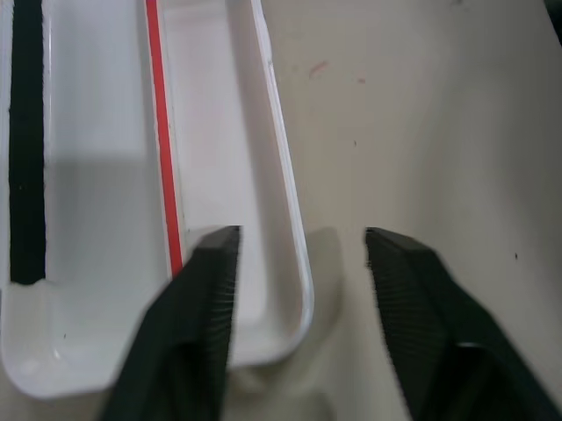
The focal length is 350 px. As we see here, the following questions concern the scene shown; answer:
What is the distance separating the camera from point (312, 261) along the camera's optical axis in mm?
109

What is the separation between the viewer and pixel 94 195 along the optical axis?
0.116 meters

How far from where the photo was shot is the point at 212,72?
4.99 inches

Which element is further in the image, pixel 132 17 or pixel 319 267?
pixel 132 17

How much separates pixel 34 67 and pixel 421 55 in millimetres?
138

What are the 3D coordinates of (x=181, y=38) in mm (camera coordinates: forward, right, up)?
(131, -37, 67)

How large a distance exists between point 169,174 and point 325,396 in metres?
0.085

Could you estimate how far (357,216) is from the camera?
112 millimetres

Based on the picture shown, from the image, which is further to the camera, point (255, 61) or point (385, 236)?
point (255, 61)

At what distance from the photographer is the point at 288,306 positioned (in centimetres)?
10.2

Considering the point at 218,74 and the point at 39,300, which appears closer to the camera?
the point at 39,300

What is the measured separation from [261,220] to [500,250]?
0.246 feet

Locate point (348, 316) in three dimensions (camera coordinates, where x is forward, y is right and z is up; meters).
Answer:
(0.103, 0.021, -0.031)

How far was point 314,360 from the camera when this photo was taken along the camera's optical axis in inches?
3.99

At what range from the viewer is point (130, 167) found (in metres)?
0.118

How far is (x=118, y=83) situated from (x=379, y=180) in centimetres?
10.1

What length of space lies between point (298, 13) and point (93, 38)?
8.0cm

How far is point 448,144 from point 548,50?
0.177ft

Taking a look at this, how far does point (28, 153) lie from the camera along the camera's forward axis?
0.362 feet

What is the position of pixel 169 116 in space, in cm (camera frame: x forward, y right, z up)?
(12.3, -3.9, 3.4)

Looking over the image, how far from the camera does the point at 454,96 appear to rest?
0.396ft
